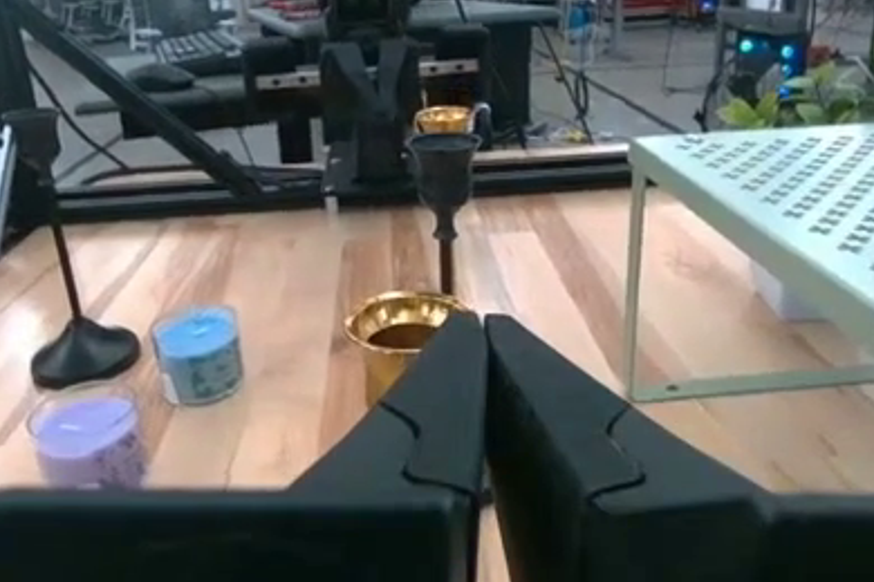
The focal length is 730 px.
If the robot turns its camera a little to the right, does the purple candle move toward the middle of the view? -> No.
For a person standing where the camera is and facing the same way, which hand, right or left, is farther from the purple candle? -> Right.
To slide the black holder at (90, 352) toward the centre of the photo, which side of it should I push, left or right? -> Left.
Where should a robot be, right or left of the black holder at (90, 352), to push it away from the side edge of the picture it's nearest? -> Left.
